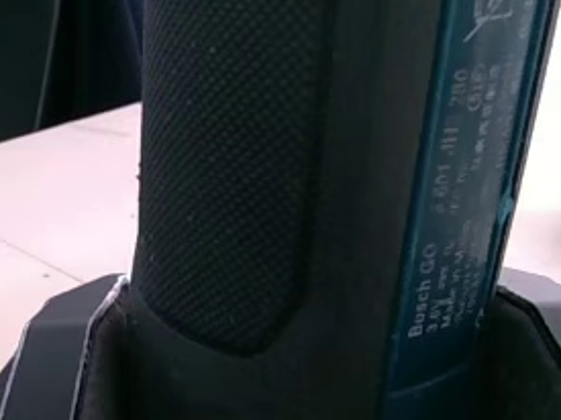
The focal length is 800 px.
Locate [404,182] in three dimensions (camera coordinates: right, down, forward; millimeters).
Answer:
(10, -2, 64)

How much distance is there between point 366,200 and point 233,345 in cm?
1.7

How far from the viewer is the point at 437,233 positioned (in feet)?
0.22

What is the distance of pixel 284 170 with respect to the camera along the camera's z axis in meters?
0.06

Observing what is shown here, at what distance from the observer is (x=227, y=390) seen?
71 mm

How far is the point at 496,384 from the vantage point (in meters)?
0.08

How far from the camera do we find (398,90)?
6.2 centimetres

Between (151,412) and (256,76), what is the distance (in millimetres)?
35

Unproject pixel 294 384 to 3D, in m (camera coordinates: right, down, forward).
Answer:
(0.001, 0.015, 0.069)

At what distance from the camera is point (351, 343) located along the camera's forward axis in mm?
68

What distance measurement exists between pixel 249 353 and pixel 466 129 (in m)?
0.03

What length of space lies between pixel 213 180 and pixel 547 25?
0.03 meters

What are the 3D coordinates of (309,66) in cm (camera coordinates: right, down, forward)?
(0.2, -1.1, 6.2)

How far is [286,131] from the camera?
6.4cm

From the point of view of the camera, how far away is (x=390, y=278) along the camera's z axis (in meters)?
0.07

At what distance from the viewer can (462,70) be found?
63 mm
